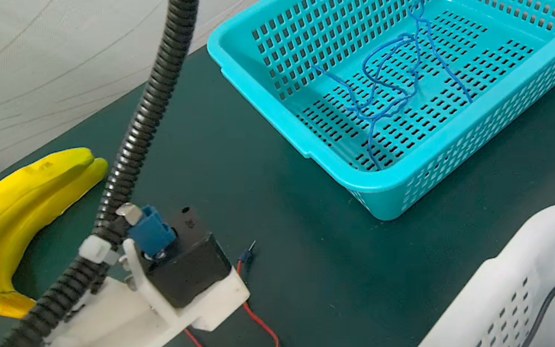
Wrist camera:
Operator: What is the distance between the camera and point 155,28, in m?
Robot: 0.601 m
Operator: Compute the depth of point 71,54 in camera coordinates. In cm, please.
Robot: 56.4 cm
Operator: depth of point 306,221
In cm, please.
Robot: 35.5 cm
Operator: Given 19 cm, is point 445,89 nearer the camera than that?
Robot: Nope
